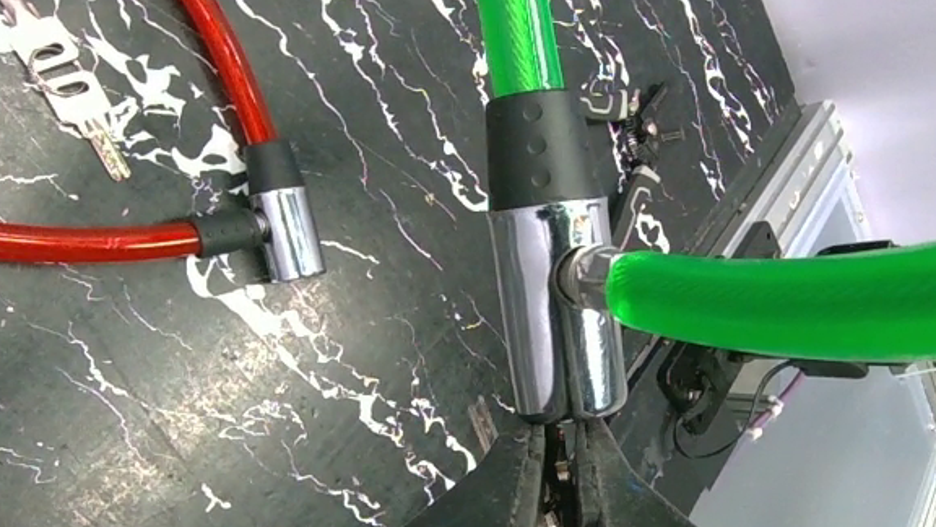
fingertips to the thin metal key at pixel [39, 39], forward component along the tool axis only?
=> Roughly 16.8 cm.
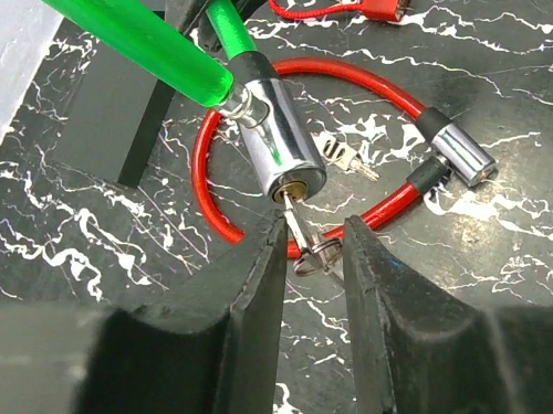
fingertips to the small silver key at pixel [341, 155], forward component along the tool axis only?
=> Roughly 16.5 cm.
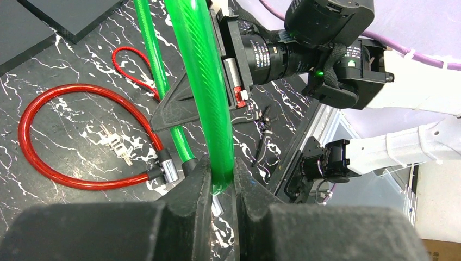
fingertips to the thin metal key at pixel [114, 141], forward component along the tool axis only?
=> Roughly 16.1 cm.
